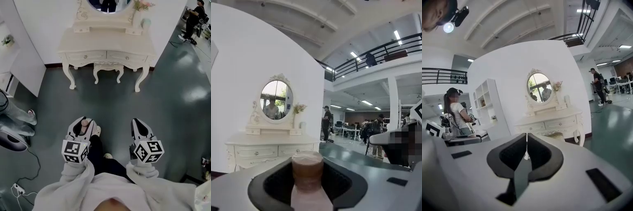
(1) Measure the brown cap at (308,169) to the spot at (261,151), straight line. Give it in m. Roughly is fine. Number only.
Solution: 0.8
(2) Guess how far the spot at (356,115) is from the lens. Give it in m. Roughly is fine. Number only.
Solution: 5.9
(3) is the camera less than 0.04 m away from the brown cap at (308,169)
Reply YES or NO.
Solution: NO
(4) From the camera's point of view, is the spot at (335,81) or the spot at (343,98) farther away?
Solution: spot at (343,98)
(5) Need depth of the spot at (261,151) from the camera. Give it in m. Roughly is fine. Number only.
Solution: 0.5
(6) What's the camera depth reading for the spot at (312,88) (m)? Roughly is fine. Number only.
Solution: 1.4
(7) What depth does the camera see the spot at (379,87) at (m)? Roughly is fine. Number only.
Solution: 3.3
